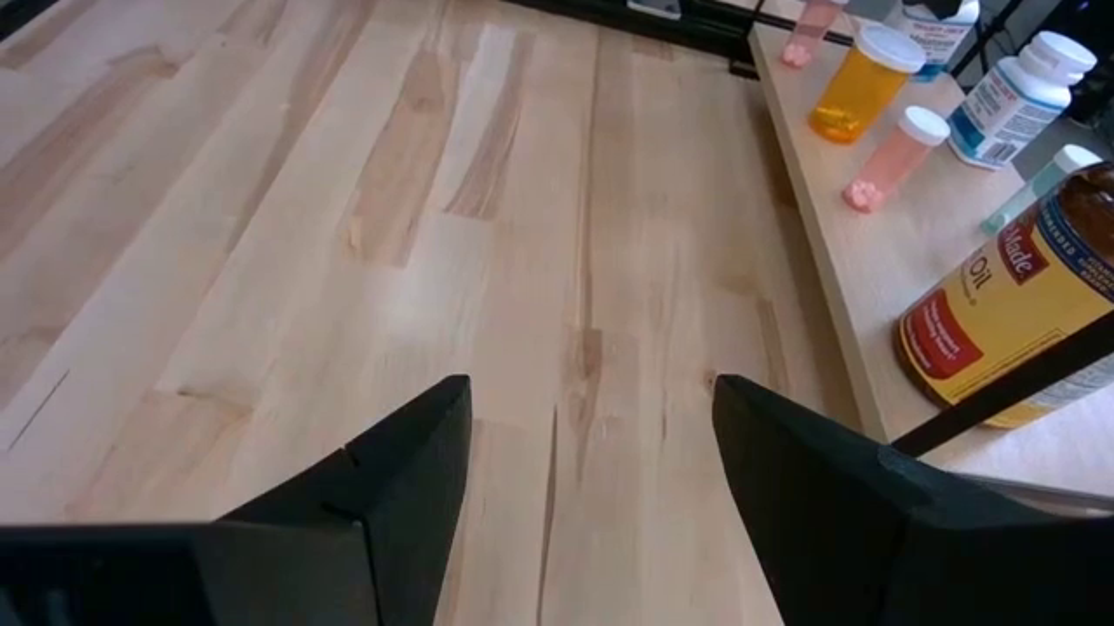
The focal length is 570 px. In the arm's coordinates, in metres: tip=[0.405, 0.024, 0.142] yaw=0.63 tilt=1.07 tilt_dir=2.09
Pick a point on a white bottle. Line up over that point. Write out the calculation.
White bottle: pixel (1019, 98)
Going straight down, the gripper lands at: (509, 596)
Error right in the image ~ 0.314 m
Error up in the image ~ 0.297 m
Image right, in the arm's axes = (cos(yaw), sin(yaw)) = (cos(0.63), sin(0.63)) = (0.808, 0.589)
Image up, in the arm's axes = (-sin(yaw), cos(yaw)) = (-0.589, 0.808)
Move = error right * image right + error up * image up = 0.314 * (0.808, 0.589) + 0.297 * (-0.589, 0.808) = (0.079, 0.425) m
New position = tip + move = (0.405, 0.024) + (0.079, 0.425) = (0.484, 0.449) m
Distance to move = sqrt(0.079**2 + 0.425**2) = 0.432 m
Already lined up (within 0.02 m)? 0.432 >= 0.02, so no
